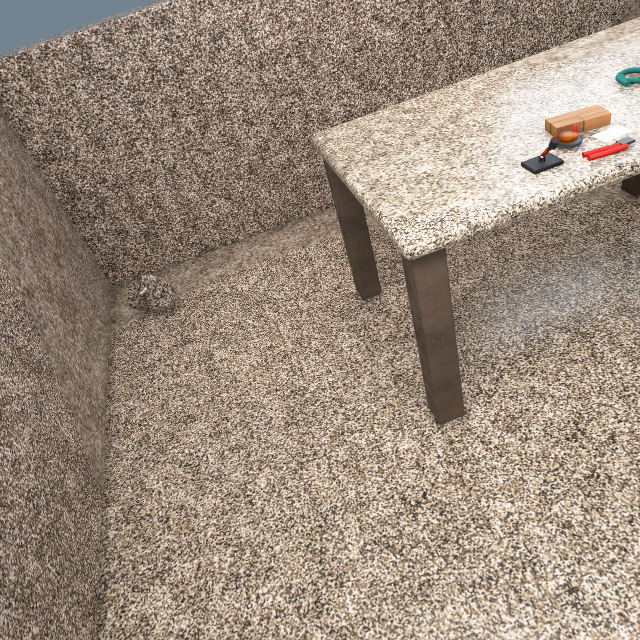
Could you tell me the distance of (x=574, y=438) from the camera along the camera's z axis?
68.32 inches

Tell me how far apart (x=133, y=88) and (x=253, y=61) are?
591 mm

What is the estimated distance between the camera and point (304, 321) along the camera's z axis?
8.230ft

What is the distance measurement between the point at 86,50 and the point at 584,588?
278.5cm

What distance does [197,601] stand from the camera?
1.635m

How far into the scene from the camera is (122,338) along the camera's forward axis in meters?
2.761

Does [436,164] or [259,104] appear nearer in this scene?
[436,164]

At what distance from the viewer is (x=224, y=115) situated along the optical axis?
9.129 feet

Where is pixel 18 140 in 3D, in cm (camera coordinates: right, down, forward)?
(-141.6, -84.3, 256.2)

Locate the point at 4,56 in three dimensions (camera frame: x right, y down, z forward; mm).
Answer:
(-1384, -1155, 2392)

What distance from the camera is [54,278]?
2357 millimetres

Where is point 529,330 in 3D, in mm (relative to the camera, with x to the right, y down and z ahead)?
(818, 41, 2129)

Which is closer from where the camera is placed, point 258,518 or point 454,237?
point 454,237

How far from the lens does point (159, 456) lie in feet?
6.905

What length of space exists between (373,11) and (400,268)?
50.48 inches

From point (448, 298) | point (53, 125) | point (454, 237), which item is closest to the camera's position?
point (454, 237)

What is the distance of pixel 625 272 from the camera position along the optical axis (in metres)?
2.240

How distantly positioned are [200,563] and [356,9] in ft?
8.322

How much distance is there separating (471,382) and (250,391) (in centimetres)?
88.1

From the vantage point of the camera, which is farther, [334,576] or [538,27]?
[538,27]

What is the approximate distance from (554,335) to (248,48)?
1930mm

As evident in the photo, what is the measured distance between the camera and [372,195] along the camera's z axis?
162.5 centimetres

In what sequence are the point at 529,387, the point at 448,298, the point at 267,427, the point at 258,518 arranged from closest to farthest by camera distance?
1. the point at 448,298
2. the point at 258,518
3. the point at 529,387
4. the point at 267,427
